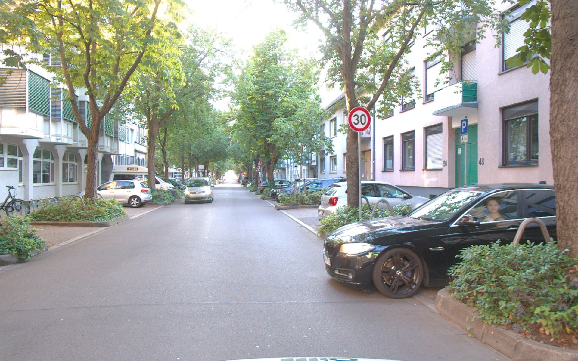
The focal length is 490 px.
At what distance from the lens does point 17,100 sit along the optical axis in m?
22.7

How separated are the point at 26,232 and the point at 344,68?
8038 millimetres

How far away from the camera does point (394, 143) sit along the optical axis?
27.3 metres

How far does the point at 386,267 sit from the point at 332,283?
1054mm

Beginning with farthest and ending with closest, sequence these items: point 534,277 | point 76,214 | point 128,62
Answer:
point 128,62
point 76,214
point 534,277

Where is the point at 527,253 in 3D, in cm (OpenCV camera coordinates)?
(234, 72, 485)

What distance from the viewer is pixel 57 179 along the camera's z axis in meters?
30.6

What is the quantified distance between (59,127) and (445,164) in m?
21.1

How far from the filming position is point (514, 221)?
6.62 metres

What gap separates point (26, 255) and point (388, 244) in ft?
23.7

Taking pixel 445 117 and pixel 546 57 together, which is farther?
pixel 445 117

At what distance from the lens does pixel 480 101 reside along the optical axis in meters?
17.9

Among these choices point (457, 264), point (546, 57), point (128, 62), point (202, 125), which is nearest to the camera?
point (457, 264)

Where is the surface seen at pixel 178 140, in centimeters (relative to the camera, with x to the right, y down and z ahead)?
(-1003, -303, 4225)

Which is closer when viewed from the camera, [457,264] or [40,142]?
[457,264]

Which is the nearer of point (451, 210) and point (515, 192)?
point (515, 192)

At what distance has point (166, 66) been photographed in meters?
19.8

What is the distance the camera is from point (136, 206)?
2742cm

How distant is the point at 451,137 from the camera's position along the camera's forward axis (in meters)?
20.5

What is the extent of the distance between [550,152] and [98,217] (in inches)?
569

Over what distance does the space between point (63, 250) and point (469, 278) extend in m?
9.34

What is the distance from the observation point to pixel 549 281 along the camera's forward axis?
4599 mm

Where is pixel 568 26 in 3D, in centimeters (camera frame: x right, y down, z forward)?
(263, -138, 465)
